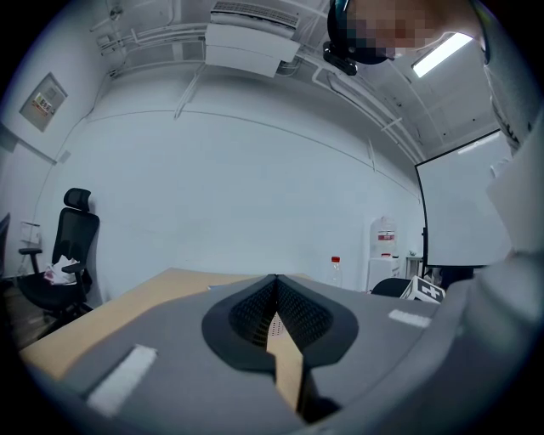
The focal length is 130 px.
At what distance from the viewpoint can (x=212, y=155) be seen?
2.971 ft

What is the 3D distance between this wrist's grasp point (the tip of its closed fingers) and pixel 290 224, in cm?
92.4

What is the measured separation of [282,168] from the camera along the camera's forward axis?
1.079 metres

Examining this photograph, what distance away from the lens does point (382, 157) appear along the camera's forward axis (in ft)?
5.854

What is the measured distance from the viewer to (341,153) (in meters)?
1.377

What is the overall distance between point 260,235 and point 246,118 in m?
1.103

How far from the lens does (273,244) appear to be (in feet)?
3.151

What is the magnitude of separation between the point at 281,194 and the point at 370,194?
50.55 inches

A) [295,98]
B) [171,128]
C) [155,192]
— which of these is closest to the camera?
[155,192]

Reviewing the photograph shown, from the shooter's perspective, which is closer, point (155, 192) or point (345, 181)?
point (155, 192)

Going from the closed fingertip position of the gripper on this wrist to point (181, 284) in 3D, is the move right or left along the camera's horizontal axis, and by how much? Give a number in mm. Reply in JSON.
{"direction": "left", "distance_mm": 459}

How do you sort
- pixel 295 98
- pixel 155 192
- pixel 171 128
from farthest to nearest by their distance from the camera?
1. pixel 295 98
2. pixel 171 128
3. pixel 155 192

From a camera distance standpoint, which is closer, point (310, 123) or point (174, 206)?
point (174, 206)

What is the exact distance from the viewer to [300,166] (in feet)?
3.744

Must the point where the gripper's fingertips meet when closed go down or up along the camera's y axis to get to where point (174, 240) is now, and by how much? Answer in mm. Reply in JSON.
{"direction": "down", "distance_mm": 119}

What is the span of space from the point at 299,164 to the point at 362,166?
1.057m

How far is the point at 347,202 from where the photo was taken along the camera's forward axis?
4.184 feet

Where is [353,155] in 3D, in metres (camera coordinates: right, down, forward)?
(1.063, -0.814, 1.460)

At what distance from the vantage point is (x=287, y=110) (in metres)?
1.224

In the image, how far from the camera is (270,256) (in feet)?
3.087

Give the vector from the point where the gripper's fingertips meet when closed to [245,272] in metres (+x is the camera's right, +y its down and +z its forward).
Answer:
(-0.210, 0.352, 0.753)

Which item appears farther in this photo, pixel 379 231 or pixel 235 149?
pixel 379 231

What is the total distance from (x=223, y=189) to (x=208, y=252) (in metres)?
0.469

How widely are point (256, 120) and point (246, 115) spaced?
0.109 meters

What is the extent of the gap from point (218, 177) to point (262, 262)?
2.325ft

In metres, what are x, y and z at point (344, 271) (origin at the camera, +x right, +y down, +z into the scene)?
(0.721, 0.566, 1.144)

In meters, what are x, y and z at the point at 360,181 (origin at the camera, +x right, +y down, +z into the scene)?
(1.109, -0.439, 1.419)
